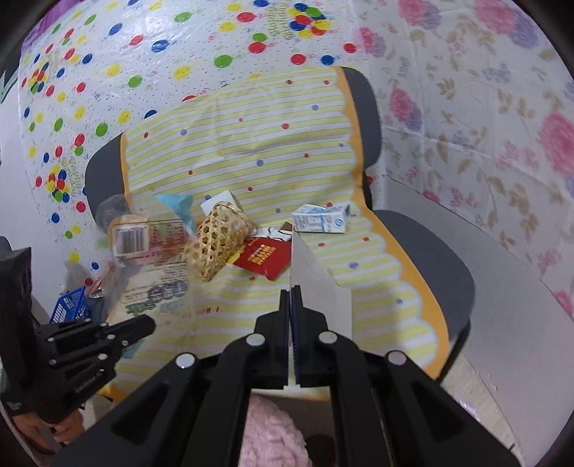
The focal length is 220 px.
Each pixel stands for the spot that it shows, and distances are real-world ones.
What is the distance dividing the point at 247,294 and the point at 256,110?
376mm

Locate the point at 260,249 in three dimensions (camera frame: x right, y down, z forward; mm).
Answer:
(-45, 12, 384)

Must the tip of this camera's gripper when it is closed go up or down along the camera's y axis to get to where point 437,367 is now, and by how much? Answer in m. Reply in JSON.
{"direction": "down", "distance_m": 0.117}

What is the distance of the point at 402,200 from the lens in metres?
0.70

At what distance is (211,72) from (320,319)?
0.68m

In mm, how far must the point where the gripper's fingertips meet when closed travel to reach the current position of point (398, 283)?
212

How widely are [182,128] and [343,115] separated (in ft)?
1.16

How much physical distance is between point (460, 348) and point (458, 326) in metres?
0.10

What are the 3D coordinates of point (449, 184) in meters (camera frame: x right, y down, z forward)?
(0.436, -0.155, 0.457)

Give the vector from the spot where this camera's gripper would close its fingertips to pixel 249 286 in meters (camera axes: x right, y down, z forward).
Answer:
(-0.058, 0.031, 0.209)

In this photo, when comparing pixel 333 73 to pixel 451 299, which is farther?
pixel 333 73

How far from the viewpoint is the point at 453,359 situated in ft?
0.86

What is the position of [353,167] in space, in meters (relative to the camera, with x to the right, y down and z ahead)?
(0.150, -0.167, 0.459)

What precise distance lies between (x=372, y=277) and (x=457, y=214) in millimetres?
393

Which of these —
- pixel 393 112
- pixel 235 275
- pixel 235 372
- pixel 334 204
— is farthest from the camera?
pixel 393 112

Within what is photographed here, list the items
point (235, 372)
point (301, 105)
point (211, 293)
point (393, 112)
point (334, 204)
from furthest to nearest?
point (393, 112) → point (334, 204) → point (301, 105) → point (211, 293) → point (235, 372)

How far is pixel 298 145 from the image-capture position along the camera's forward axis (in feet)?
1.45

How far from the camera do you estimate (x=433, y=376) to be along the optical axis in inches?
7.71

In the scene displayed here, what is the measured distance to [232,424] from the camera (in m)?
0.04

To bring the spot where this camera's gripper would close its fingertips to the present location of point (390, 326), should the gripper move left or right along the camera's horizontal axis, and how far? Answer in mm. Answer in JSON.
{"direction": "right", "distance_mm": 121}

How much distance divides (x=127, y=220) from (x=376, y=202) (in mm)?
845

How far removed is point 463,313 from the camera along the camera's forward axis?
20.9 centimetres

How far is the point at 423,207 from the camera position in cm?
59.9

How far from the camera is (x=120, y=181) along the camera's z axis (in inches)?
17.57

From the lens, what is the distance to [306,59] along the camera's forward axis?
50.0 cm

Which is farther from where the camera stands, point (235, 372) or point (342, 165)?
point (342, 165)
